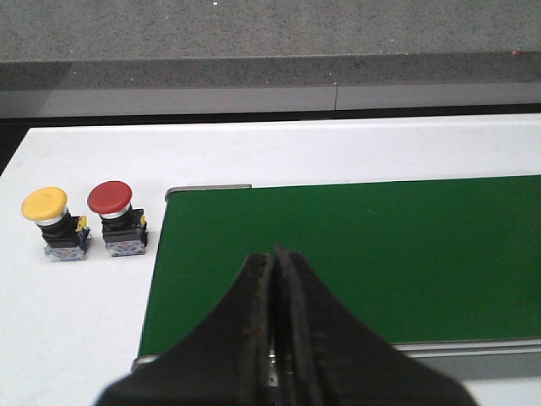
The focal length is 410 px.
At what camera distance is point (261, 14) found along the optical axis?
1.865ft

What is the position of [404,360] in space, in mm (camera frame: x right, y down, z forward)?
(21, 27, 64)

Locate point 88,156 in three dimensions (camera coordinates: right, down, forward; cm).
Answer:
(-22.8, -3.4, 52.0)

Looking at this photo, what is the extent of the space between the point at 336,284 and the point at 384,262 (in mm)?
43

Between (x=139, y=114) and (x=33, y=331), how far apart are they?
29.9 centimetres

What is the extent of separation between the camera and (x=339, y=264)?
32.5cm

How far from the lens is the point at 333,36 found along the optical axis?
52.0cm

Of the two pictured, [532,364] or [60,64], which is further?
[60,64]

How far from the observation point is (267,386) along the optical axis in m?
0.076

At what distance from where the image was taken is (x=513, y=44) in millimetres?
495

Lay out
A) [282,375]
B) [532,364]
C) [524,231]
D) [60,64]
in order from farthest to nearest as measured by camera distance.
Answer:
[60,64], [524,231], [532,364], [282,375]

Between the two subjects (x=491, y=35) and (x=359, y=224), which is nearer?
(x=359, y=224)

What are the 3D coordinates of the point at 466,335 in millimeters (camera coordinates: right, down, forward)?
(132, 102, 283)

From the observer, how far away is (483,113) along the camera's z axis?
56.2 cm

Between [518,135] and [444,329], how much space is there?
13.65 inches

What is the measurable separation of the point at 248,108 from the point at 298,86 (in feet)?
0.247

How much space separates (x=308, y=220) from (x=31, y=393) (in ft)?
0.855

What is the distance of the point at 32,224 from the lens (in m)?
0.449

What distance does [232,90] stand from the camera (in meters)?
0.531

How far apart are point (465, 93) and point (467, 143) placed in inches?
2.79

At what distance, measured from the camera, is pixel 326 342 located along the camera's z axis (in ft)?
0.229

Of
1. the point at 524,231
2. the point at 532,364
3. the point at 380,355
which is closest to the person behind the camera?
the point at 380,355
